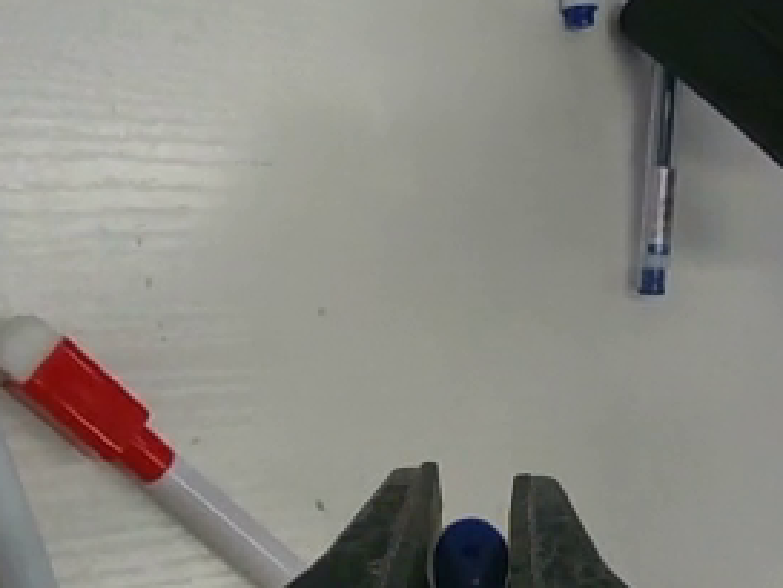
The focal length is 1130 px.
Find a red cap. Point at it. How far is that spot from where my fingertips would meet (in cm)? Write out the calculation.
Where the fingertips would meet: pixel (477, 491), depth ~ 14.9 cm
Red cap: pixel (70, 388), depth ~ 21.0 cm
Forward = object depth - fingertip depth = 21.0 - 14.9 = 6.1 cm
Right of the fingertips ~ -7.9 cm
Down from the fingertips ~ -1.2 cm
Total distance = sqrt(forward**2 + right**2 + down**2) = sqrt(6.1**2 + (-7.9)**2 + (-1.2)**2) = 10.1 cm
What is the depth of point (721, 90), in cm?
30.3
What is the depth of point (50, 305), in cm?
21.8
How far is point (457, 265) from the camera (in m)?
0.29
